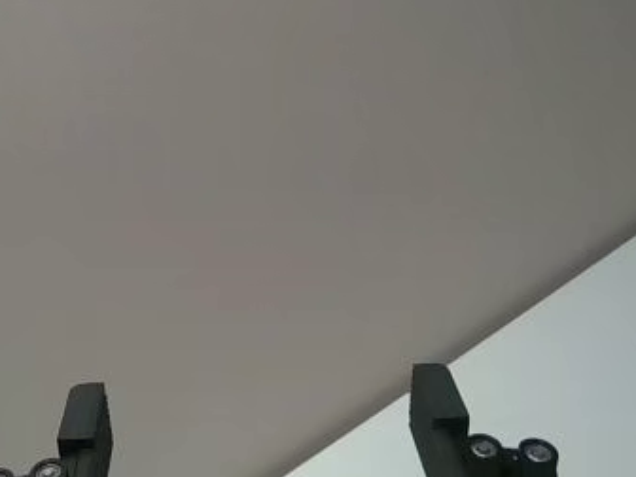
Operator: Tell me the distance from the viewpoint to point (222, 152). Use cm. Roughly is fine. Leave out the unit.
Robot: 42
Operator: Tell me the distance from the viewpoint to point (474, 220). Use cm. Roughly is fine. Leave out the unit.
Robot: 55
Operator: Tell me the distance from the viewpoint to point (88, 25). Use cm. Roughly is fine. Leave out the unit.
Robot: 36
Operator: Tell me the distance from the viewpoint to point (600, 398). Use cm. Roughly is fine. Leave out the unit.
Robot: 49
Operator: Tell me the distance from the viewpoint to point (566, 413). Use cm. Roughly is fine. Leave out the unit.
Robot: 48
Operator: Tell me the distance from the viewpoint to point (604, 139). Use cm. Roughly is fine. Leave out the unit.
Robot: 61
